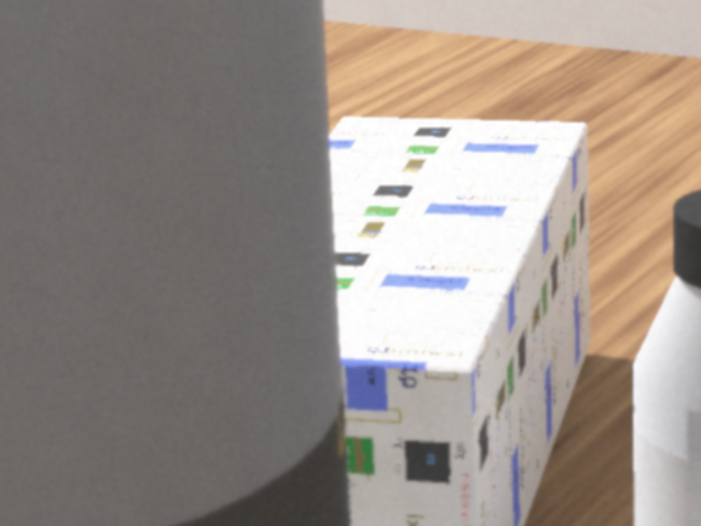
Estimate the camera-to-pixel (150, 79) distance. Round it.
24 cm

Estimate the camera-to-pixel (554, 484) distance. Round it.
63 cm

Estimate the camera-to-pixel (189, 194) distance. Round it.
25 cm

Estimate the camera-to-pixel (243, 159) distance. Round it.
26 cm

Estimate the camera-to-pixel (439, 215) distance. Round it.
61 cm

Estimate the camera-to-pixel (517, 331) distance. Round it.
58 cm

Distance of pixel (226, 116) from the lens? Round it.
25 cm

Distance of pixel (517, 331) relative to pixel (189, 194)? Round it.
33 cm

